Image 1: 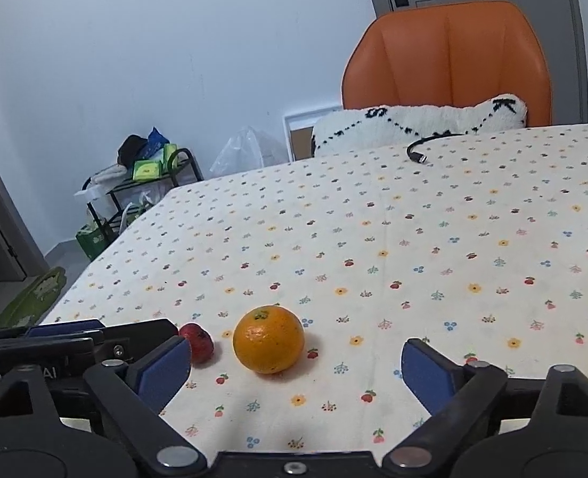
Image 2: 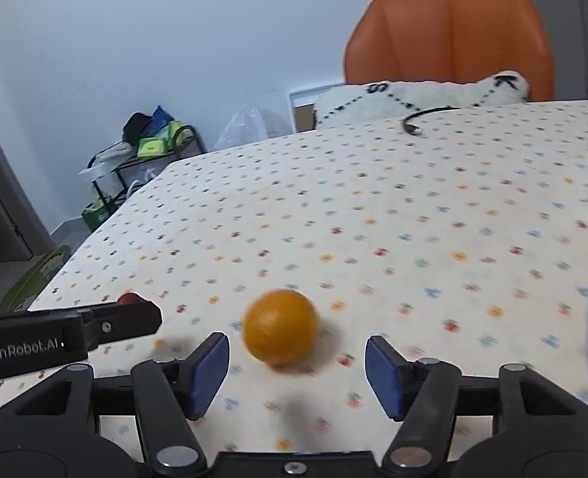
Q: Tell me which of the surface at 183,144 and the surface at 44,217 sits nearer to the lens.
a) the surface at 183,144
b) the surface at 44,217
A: a)
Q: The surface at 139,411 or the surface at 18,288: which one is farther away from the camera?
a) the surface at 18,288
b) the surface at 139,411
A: a)
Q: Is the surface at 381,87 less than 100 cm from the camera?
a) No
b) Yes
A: b)
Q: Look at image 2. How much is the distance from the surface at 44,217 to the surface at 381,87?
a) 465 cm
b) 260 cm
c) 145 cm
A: b)
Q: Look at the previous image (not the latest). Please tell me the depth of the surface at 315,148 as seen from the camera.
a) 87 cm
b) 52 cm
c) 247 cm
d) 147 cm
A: a)
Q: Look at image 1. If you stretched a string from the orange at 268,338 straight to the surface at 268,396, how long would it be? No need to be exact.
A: 3 cm
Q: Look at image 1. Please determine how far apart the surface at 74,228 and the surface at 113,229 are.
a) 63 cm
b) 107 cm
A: a)
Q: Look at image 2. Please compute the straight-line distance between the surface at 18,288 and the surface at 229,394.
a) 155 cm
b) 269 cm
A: b)
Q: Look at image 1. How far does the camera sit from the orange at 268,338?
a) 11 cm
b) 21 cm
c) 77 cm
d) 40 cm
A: b)
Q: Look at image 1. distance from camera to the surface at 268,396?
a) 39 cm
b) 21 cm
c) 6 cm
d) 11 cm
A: b)
